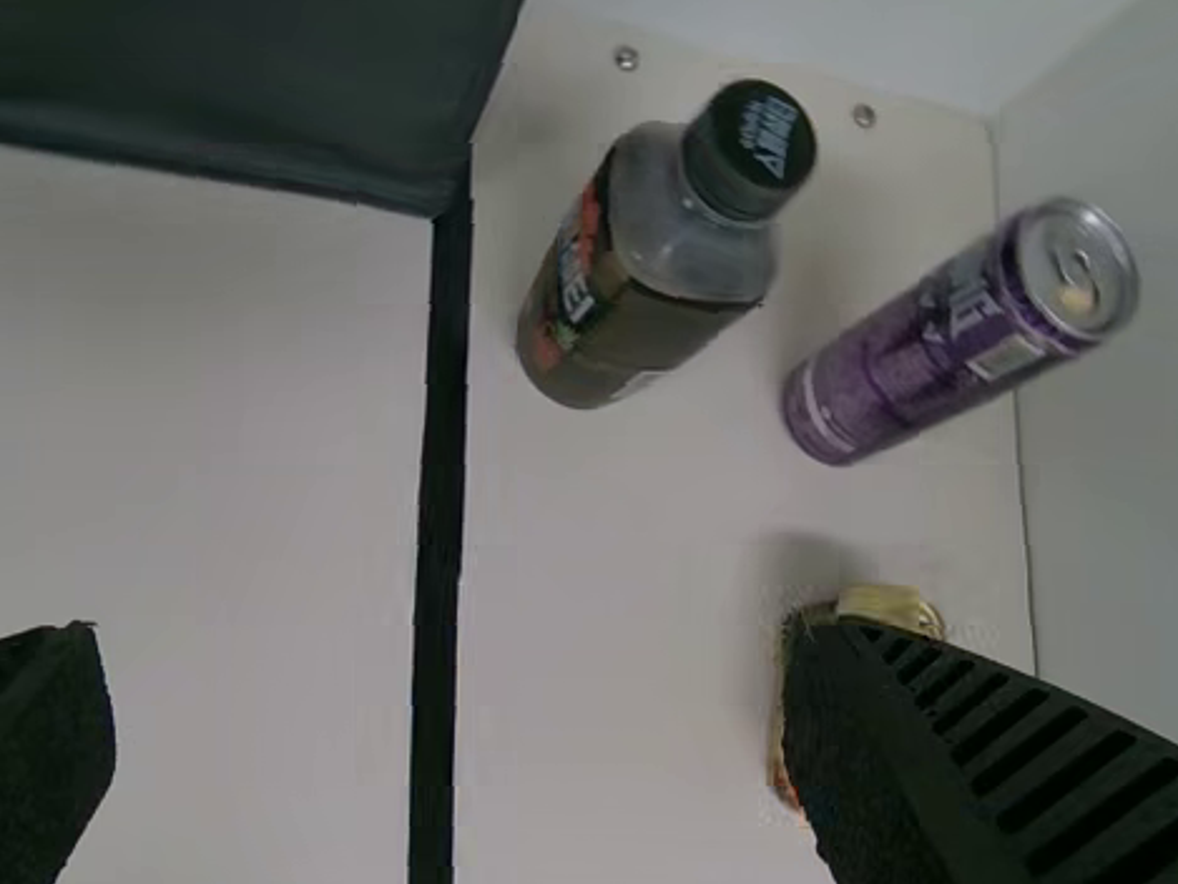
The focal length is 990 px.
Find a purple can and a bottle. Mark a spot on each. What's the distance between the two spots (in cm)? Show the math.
Purple can: at (1046, 285), depth ≈ 34.7 cm
Bottle: at (659, 257), depth ≈ 33.6 cm
Offset across the image ≈ 13.9 cm
Depth offset = 34.7 - 33.6 = 1.1 cm
Straight-line distance = √(offset across the image² + depth offset²) = √(13.9² + 1.1²) = 13.9 cm
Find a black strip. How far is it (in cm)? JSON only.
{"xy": [430, 875], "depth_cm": 39.6}
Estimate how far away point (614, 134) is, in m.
0.50
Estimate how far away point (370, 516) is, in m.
0.42
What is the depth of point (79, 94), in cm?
38.5
